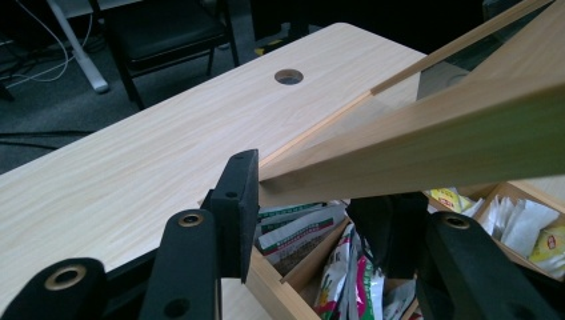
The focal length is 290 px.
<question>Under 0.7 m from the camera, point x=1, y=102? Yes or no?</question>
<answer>no</answer>
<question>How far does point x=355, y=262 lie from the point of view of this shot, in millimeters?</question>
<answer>207 mm</answer>
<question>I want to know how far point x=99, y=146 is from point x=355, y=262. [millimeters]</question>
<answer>356 mm</answer>
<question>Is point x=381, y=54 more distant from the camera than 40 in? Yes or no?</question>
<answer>no</answer>
